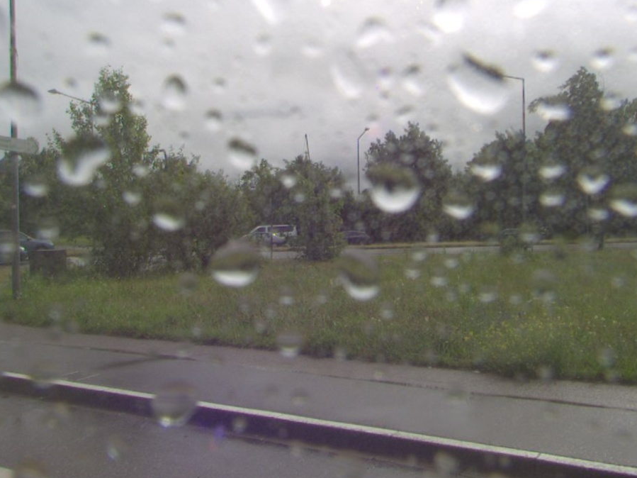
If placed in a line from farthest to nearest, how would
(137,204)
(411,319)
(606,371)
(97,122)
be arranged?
(97,122) → (137,204) → (411,319) → (606,371)

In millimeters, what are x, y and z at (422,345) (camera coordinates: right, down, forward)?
(1127, 1106, 7623)

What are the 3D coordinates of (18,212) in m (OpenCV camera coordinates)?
(-29.38, -2.53, 66.87)

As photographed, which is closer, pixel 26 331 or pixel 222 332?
pixel 222 332

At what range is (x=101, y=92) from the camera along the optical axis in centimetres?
2111

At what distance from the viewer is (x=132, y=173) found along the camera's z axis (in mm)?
20517

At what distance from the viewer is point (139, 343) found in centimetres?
901

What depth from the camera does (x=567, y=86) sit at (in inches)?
1659

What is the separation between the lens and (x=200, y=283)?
15.8 metres

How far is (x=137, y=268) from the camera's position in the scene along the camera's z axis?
20003 mm

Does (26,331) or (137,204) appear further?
(137,204)

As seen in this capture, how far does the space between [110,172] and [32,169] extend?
47944 millimetres

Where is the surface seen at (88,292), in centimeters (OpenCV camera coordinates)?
(-474, 106, 1417)

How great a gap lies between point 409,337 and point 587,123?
114 feet

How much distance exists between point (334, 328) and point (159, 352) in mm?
2255

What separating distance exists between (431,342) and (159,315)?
4.26 meters

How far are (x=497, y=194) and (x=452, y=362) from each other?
63.4 m

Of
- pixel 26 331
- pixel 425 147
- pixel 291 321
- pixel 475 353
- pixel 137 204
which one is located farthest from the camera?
pixel 425 147

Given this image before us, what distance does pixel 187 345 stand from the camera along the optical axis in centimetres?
865

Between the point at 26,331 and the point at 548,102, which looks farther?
the point at 548,102

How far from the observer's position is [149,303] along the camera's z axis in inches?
482

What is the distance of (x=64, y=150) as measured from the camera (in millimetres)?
19941

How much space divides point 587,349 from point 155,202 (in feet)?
50.5
